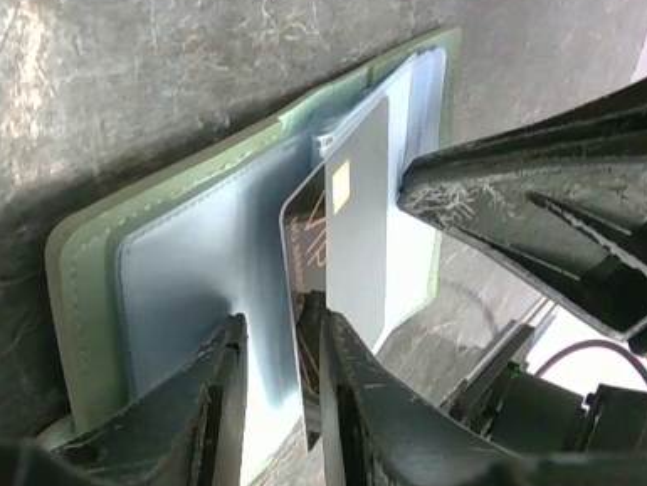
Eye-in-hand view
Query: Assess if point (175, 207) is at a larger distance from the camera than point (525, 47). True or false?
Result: false
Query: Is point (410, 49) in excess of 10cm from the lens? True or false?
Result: true
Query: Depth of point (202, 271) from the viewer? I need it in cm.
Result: 13.2
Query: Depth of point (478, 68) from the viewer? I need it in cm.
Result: 25.1
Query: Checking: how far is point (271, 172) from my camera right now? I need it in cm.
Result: 14.4
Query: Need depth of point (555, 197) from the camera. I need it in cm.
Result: 18.8
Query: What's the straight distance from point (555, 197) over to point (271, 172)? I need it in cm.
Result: 8.8
